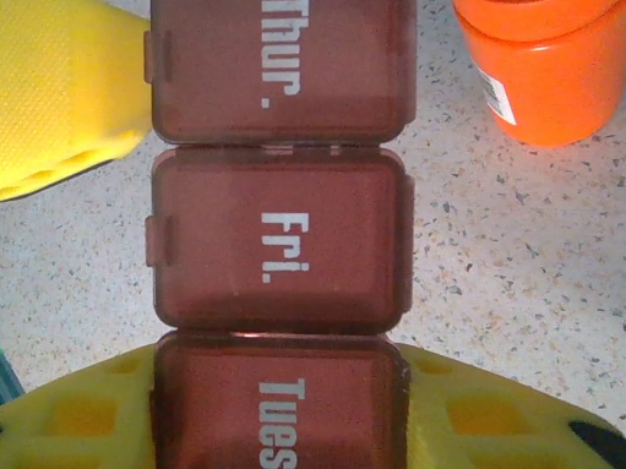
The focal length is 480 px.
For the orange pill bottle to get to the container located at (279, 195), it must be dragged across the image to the left.
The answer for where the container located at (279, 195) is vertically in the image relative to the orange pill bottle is down.
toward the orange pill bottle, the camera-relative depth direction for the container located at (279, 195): farther
